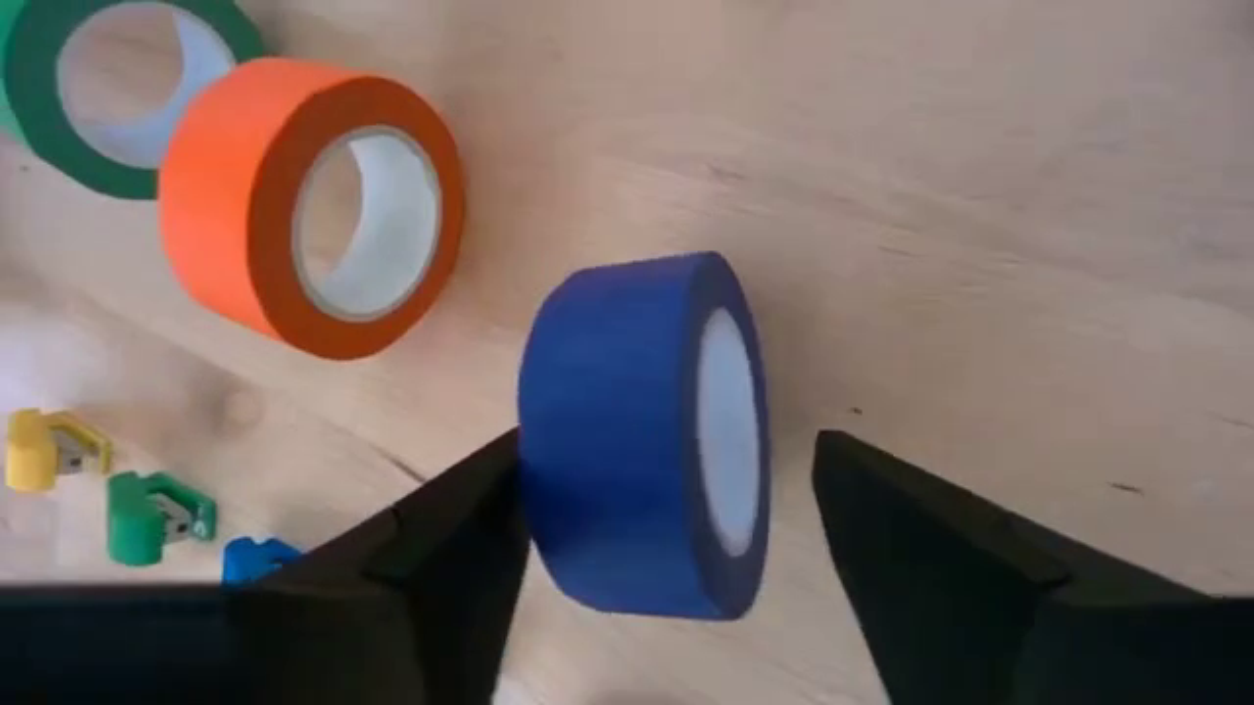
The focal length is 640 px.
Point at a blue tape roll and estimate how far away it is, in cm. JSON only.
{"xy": [627, 431], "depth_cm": 8.3}
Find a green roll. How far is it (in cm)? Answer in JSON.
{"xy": [98, 79], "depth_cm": 16.0}
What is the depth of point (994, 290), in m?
0.12
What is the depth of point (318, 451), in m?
0.20
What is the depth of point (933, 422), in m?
0.12
